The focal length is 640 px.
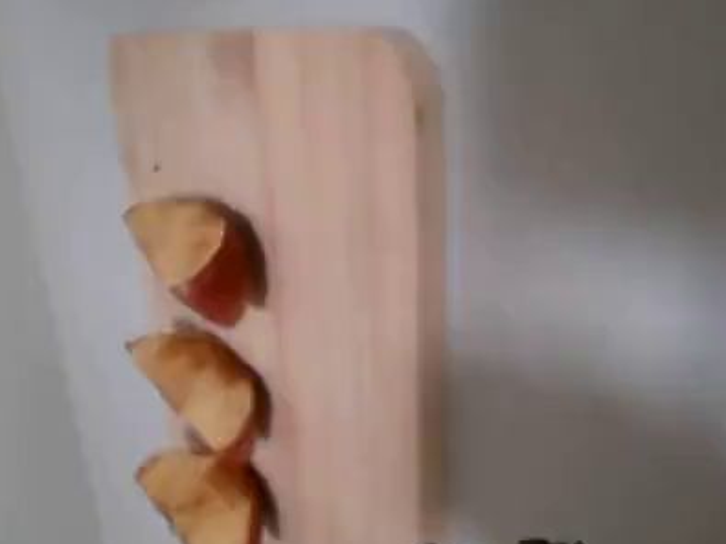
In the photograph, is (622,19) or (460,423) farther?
(460,423)

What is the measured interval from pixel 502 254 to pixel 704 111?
47 mm

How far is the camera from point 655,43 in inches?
4.08

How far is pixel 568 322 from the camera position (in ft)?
0.42

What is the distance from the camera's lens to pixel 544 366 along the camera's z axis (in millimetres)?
137

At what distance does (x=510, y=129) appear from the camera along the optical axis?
0.13m

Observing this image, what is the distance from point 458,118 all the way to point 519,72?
17 millimetres

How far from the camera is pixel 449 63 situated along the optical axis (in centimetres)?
13.3

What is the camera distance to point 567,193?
122mm

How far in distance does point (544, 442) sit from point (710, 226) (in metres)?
0.06

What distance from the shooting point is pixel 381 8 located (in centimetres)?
14.1

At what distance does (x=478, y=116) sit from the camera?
0.430 ft

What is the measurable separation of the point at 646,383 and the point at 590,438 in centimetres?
1.9

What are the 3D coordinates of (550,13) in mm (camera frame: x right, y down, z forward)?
(33, -45, 115)

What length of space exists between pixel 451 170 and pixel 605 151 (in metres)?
0.04

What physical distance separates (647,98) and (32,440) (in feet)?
1.31

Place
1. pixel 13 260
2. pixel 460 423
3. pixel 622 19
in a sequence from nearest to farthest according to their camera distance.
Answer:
pixel 622 19
pixel 460 423
pixel 13 260

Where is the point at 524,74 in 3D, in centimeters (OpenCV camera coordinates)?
(3.0, -3.7, 12.1)

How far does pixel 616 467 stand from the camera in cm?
13.0

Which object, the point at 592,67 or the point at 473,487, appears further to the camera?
the point at 473,487

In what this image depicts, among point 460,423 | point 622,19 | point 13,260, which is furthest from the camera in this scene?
point 13,260

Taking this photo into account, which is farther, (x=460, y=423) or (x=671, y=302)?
(x=460, y=423)

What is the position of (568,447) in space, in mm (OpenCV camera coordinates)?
(45, 38, 138)
